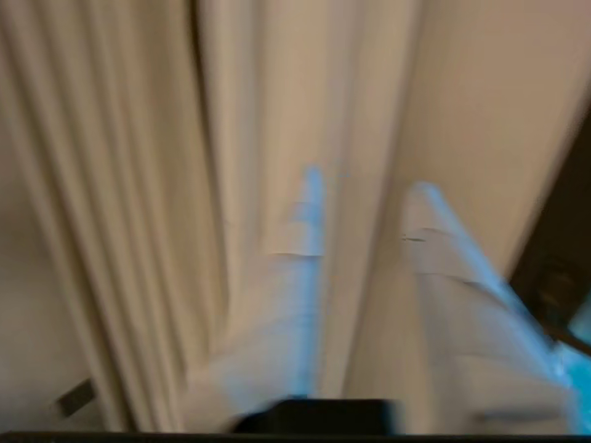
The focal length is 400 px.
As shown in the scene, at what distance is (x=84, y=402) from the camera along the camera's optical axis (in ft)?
3.754

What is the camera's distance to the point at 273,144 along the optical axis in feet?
1.476

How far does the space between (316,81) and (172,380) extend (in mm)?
663

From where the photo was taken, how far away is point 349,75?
41.7 centimetres

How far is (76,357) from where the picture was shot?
3.473 feet

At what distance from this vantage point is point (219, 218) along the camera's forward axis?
0.555 meters

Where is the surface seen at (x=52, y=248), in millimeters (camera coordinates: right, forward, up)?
(-463, 807, -53)

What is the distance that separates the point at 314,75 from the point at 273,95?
4.8 cm

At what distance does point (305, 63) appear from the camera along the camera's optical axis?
1.314 feet

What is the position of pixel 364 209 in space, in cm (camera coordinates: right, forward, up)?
(8.9, 50.8, 1.5)

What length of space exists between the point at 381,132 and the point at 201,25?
8.54 inches

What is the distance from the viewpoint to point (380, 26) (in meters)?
0.393

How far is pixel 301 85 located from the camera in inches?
16.24
